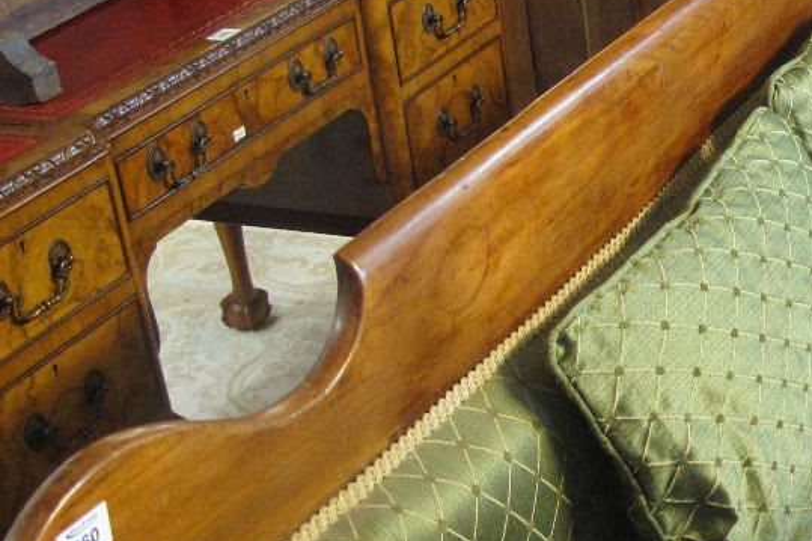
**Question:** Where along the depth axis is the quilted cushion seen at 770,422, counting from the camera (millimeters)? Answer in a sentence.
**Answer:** Looking through the camera, the quilted cushion seen at 770,422 is about 2195 millimeters away.

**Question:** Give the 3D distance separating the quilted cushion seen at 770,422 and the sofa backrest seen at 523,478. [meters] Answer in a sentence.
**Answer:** Going straight from the quilted cushion seen at 770,422 to the sofa backrest seen at 523,478 covers 0.22 meters.

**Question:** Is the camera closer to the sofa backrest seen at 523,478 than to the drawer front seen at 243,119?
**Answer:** yes

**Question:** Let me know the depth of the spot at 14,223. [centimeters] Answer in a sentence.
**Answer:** The range from the camera to the spot at 14,223 is 263 centimeters.

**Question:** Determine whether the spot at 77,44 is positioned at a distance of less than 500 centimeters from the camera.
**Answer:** yes

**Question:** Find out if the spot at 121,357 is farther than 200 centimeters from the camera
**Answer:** yes

